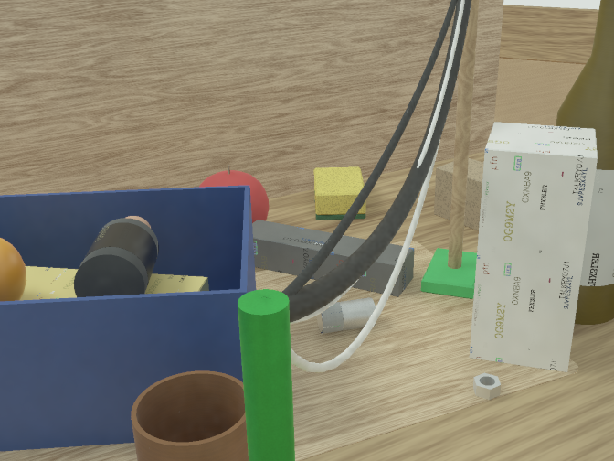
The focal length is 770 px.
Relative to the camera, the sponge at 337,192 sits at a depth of 913mm.
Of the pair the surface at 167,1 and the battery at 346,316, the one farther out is the surface at 167,1.
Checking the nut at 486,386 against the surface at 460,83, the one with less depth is the nut at 486,386.
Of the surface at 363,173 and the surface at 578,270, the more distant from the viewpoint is the surface at 363,173.
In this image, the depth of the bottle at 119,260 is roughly 561mm.
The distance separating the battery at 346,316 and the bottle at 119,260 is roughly 216mm.
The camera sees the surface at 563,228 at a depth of 579mm.
